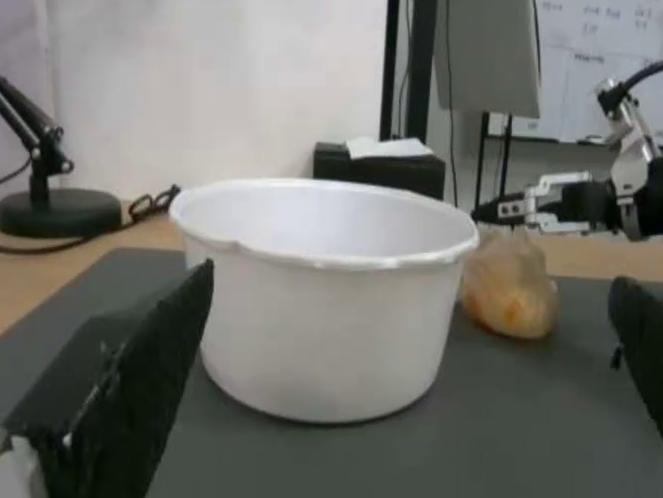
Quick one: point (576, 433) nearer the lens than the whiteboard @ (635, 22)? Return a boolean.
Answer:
true
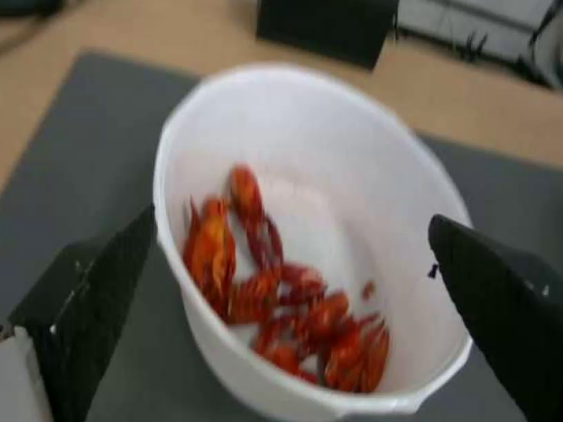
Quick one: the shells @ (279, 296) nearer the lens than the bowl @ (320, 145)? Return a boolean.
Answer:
true
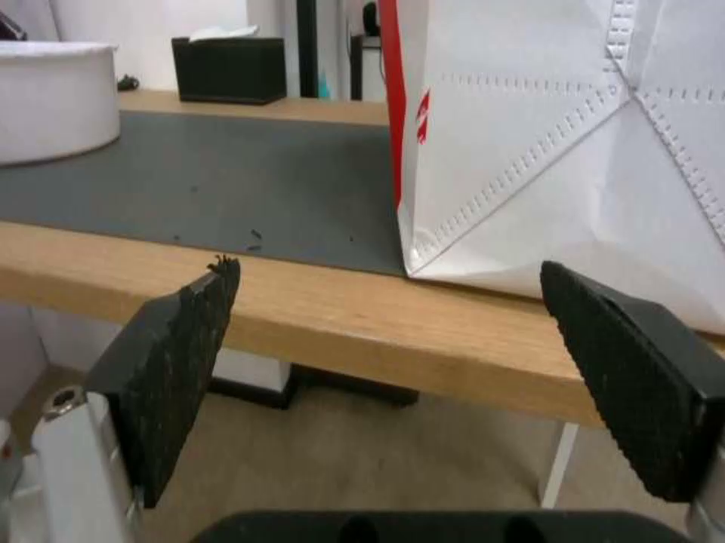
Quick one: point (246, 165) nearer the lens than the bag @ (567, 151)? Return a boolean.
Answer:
false
